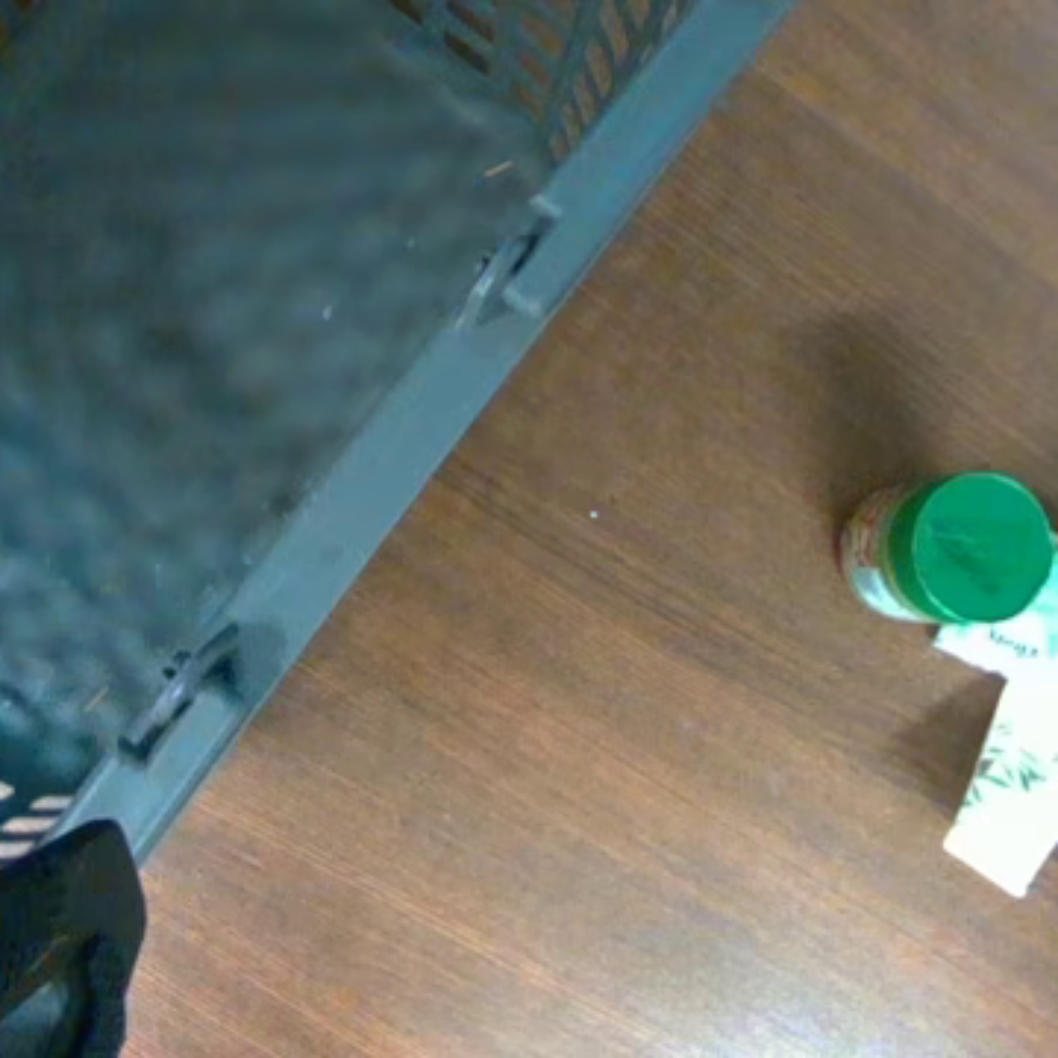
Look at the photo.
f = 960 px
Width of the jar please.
It's about 0.060 m across.
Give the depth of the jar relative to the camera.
Depth: 0.406 m.
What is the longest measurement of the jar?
around 0.095 m
